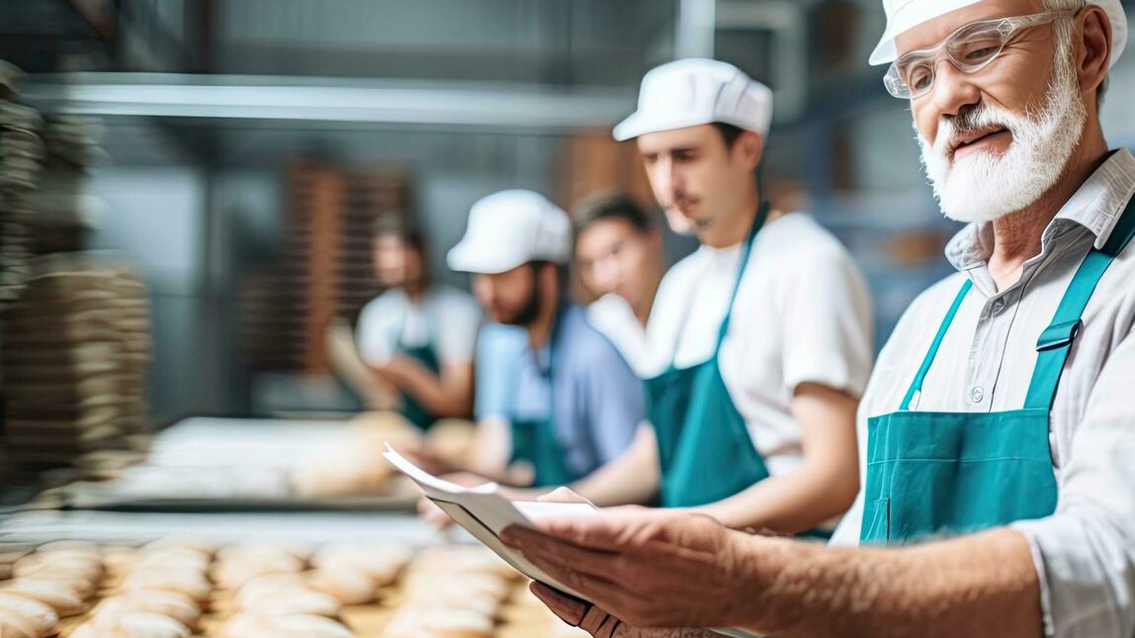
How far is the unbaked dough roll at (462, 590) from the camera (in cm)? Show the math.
Edges: (402, 590), (509, 590)
Real size ≈ 20.4 cm
Size in the image = 509 − 402 = 107 px
Focal length ≈ 1170 px
Distance = focal length × real size / size in the image = 1170 × 20.4 / 107 = 223.1 cm
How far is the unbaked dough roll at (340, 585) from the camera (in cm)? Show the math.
Edges: (309, 582), (378, 590)
Real size ≈ 13.1 cm
Size in the image = √((378 − 309)² + (590 − 582)²) = 69 px
Distance = focal length × real size / size in the image = 1170 × 13.1 / 69 = 222.1 cm
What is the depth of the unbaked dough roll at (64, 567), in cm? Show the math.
Edges: (17, 561), (104, 571)
Real size ≈ 16.1 cm
Size in the image = √((104 − 17)² + (571 − 561)²) = 88 px
Distance = focal length × real size / size in the image = 1170 × 16.1 / 88 = 214.1 cm
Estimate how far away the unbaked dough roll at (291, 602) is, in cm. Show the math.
Edges: (243, 604), (340, 608)
Real size ≈ 16.7 cm
Size in the image = √((340 − 243)² + (608 − 604)²) = 97 px
Distance = focal length × real size / size in the image = 1170 × 16.7 / 97 = 201.4 cm
